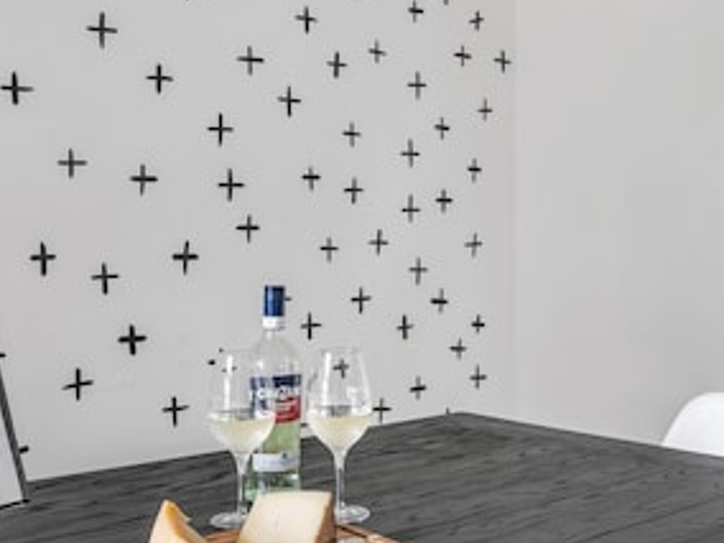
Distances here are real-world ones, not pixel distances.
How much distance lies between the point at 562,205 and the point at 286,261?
0.85 metres

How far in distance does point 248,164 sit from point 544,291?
1.00 metres

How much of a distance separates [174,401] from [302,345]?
1.19 ft

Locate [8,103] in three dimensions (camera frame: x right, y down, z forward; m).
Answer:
(-0.71, -0.34, 2.17)

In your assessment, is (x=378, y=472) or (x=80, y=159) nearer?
(x=378, y=472)

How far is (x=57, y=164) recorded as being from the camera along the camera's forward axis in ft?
7.32

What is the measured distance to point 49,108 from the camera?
222 centimetres

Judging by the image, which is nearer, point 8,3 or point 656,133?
point 8,3

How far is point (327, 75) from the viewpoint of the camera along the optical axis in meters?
2.67

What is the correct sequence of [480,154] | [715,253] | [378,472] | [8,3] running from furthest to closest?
[480,154]
[715,253]
[8,3]
[378,472]

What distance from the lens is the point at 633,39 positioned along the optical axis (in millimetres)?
2733

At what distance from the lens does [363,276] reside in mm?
2773

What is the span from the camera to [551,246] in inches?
118

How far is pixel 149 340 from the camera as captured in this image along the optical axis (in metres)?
2.38

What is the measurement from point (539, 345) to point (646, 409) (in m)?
0.42

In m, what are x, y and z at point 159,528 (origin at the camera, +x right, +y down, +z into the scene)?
(-0.21, 0.27, 1.15)

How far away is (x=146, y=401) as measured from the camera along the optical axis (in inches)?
94.0

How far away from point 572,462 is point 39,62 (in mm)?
1334

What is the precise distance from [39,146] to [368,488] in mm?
1070

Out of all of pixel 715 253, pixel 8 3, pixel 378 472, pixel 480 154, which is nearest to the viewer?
pixel 378 472

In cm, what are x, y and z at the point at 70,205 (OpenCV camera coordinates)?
(-61, -14, 225)

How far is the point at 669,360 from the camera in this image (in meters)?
2.67
